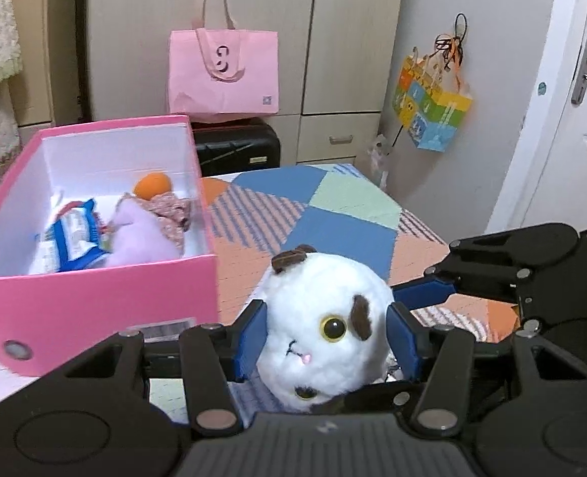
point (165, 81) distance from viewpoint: 994mm
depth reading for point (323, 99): 1230mm
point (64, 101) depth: 1051mm
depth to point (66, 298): 204mm
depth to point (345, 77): 1209mm
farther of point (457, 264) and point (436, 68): Point (436, 68)
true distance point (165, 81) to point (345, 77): 605mm
